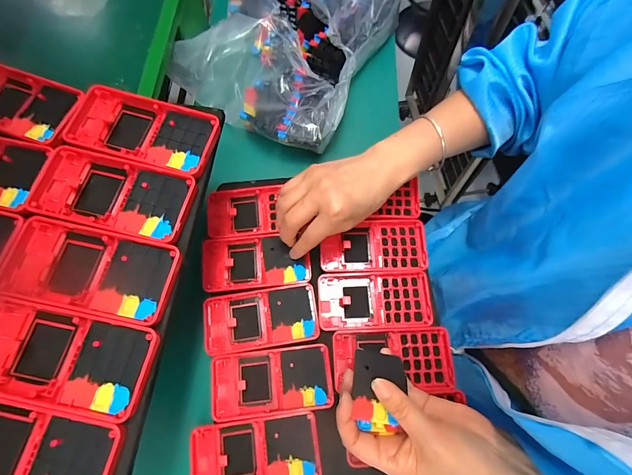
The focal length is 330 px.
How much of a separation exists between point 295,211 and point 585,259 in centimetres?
23.3

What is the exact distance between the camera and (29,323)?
248 mm

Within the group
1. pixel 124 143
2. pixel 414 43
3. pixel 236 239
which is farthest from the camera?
pixel 414 43

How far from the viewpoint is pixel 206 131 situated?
299 mm

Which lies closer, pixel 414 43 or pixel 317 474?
pixel 317 474

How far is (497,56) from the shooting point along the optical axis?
0.371 m

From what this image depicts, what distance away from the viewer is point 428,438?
0.249 m

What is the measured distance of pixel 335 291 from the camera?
380 millimetres

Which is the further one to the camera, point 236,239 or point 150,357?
point 236,239

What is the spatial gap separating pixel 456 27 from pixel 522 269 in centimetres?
81.1

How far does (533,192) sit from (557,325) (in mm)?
120

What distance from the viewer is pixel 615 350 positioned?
212 mm

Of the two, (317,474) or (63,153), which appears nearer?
(63,153)

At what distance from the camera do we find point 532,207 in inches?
12.32

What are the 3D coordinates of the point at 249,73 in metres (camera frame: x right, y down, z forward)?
(-0.098, -0.242, 0.495)

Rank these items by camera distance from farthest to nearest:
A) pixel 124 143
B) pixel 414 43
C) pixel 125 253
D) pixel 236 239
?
pixel 414 43 → pixel 236 239 → pixel 124 143 → pixel 125 253

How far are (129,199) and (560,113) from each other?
1.134 ft

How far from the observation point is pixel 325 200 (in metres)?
0.322

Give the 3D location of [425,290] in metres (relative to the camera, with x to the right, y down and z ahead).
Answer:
(0.122, 0.059, 0.375)

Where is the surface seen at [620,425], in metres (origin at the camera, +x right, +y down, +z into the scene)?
(0.187, 0.115, 0.205)

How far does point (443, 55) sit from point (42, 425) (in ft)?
3.635

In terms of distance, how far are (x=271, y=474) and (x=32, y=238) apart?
0.972 ft

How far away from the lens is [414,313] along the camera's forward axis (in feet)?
1.214
